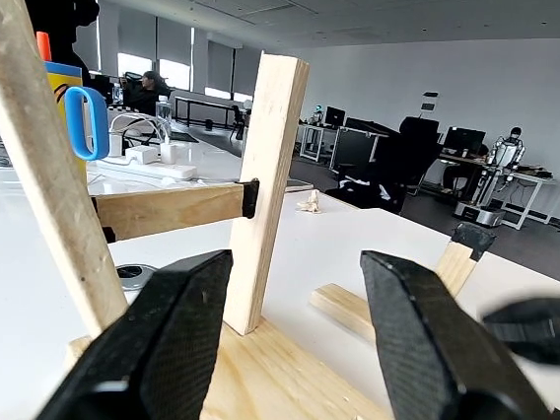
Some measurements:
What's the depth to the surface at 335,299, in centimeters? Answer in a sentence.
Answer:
It's 32 cm away.
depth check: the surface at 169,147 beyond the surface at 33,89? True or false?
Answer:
True.
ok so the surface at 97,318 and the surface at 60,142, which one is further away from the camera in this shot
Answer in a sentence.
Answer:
It's the surface at 97,318.
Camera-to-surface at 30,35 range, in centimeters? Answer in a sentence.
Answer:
It's roughly 11 cm from the lens.
